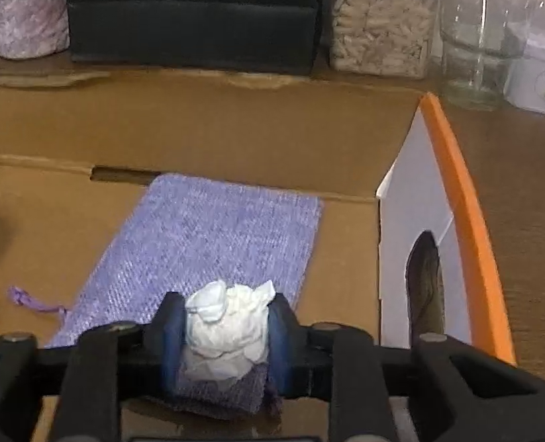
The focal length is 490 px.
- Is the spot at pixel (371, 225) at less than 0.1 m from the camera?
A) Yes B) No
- B
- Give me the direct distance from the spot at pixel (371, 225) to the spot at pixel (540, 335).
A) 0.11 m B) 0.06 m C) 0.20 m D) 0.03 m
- A
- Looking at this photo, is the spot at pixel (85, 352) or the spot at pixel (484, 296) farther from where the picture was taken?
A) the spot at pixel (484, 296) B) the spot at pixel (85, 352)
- A
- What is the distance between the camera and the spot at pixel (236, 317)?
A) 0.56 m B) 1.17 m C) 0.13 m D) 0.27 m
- C
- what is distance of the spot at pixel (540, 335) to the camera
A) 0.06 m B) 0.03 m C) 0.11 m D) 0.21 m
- D
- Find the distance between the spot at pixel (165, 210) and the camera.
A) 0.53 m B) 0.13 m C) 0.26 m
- C
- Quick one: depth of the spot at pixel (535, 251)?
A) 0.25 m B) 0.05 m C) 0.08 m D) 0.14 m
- A
